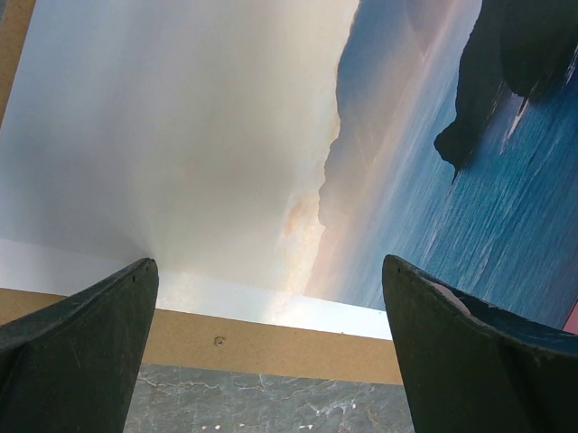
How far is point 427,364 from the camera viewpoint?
0.106 meters

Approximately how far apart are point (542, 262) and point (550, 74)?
0.134 metres

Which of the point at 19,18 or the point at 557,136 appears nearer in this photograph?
the point at 19,18

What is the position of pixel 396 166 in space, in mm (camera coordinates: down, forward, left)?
(-25, 197, -54)

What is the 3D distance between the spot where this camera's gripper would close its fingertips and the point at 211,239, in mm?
29

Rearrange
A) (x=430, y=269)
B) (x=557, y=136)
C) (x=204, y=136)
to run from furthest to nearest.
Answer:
(x=557, y=136) > (x=430, y=269) > (x=204, y=136)

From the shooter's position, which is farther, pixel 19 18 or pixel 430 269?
pixel 430 269

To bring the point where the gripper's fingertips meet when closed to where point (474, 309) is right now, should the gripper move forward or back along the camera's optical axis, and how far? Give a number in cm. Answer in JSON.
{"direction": "back", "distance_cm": 5.5}

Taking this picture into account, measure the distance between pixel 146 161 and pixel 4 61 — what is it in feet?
0.168

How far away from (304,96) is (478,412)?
0.414 ft

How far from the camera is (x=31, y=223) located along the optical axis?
0.129 metres

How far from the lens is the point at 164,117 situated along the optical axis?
140mm

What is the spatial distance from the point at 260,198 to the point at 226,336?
0.067 m

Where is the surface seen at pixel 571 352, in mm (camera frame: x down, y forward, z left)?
(22, 63, -45)

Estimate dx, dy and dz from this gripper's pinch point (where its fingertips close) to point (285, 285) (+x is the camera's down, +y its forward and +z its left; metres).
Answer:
(0.014, 0.038, -0.007)

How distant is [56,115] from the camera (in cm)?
12.4

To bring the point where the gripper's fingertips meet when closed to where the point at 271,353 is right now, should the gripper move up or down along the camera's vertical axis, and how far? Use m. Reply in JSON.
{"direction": "down", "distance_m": 0.050}

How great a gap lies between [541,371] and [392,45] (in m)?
0.152

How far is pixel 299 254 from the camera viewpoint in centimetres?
18.6

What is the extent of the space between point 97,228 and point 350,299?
130 millimetres

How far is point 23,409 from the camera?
67mm

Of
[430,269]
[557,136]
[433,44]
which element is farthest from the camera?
[557,136]

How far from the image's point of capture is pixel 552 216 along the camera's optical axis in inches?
10.87

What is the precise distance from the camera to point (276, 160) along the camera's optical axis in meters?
0.166

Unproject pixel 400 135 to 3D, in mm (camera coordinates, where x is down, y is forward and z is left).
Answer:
(-39, 193, -54)

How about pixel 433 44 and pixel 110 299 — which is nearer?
pixel 110 299

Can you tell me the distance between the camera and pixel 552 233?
0.929 ft
